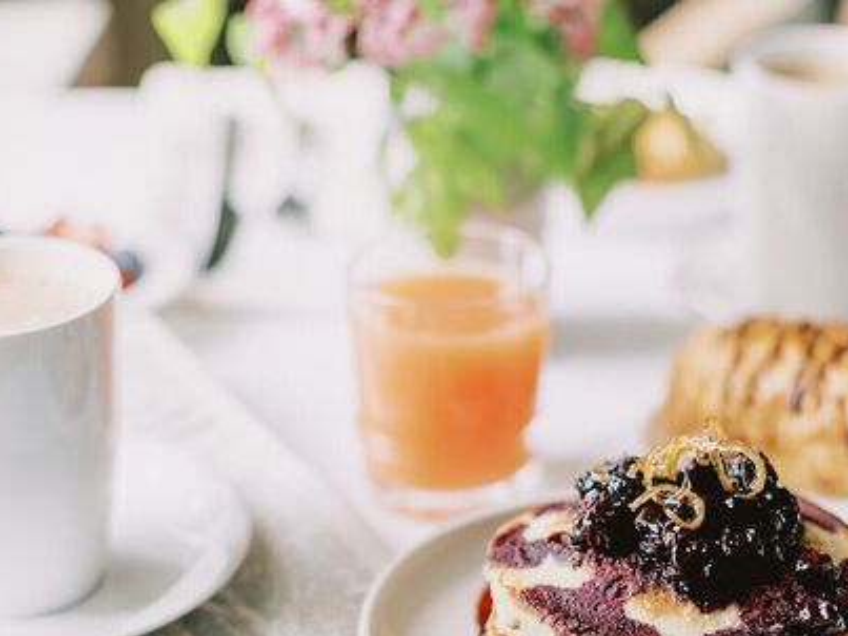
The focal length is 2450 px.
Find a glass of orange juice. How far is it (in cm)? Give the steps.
Position in the image: (449, 365)
Opposite edges: (436, 514), (463, 228)
Apparent span = √((463 - 436)² + (514 - 228)²) = 287 px
Real span ≈ 10.4 cm
Depth = focal length · real span / apparent span = 2450 · 10.4 / 287 = 88.8 cm
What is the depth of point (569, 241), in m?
1.09
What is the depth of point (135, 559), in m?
0.83
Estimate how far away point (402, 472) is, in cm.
89.0
